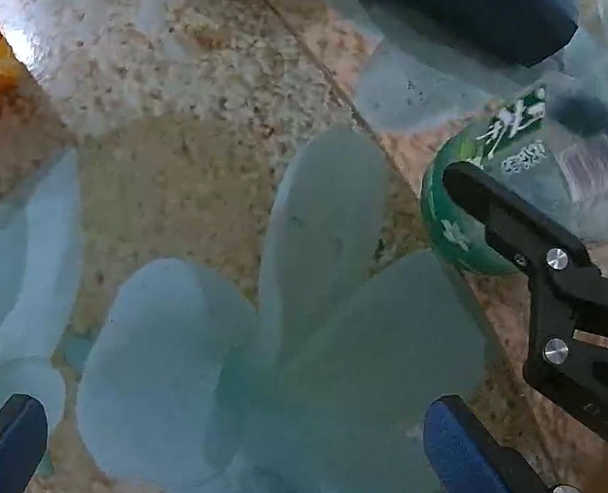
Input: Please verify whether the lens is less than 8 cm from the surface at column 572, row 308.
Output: no
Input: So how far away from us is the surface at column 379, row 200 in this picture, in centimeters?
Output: 19.3 cm
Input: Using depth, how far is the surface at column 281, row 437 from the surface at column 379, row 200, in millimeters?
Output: 106 mm
